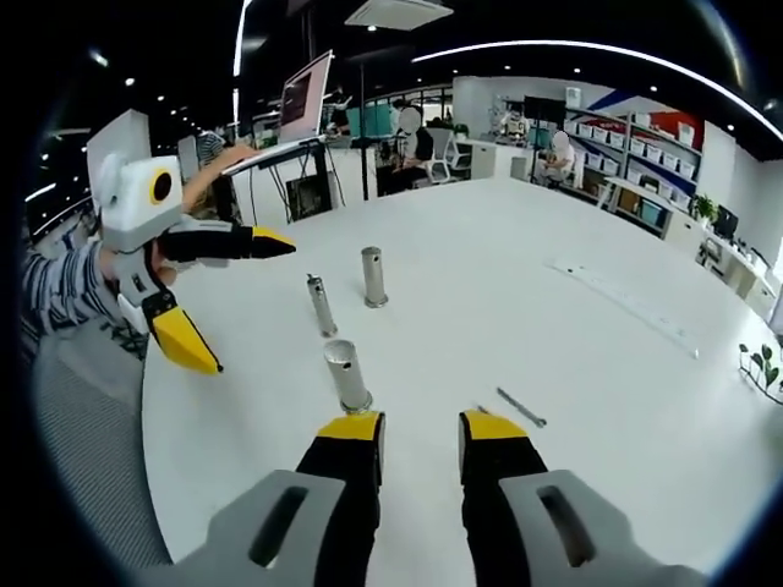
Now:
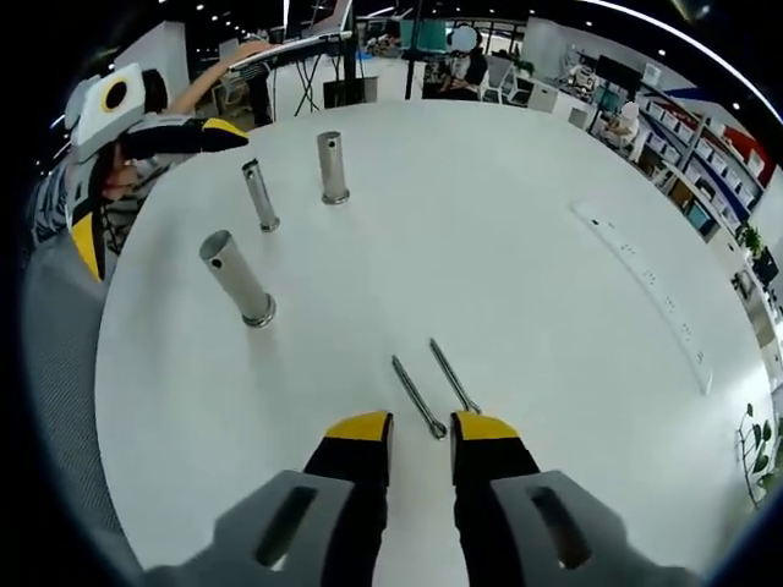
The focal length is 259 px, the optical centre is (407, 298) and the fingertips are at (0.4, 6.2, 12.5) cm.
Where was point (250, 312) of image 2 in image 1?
[354, 403]
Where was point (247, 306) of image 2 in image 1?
[353, 399]
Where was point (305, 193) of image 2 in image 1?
[347, 300]
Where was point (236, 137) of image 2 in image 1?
[286, 246]
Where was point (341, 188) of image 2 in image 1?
[382, 294]
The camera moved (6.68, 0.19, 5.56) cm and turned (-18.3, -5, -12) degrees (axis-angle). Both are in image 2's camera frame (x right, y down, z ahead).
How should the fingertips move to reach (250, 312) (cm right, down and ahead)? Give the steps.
In image 1: (354, 403)
Lens distortion: too large to triangulate
Depth by eye ≈ 13.9 cm
Right of the camera ≈ -9.7 cm
Down from the camera ≈ 0.8 cm
From the fingertips = (right, down, depth) − fingertips = (-9.7, 0.8, 13.9) − (0.4, 6.2, 12.5) = (-10.1, -5.4, 1.4) cm
Between the fingers? no
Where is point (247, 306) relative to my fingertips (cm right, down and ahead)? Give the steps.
In image 1: (353, 399)
Lens distortion: too large to triangulate
Depth by eye ≈ 13.4 cm
Right of the camera ≈ -9.5 cm
Down from the camera ≈ 0.4 cm
From the fingertips = (right, down, depth) − fingertips = (-9.5, 0.4, 13.4) − (0.4, 6.2, 12.5) = (-9.9, -5.8, 0.9) cm
Between the fingers? no
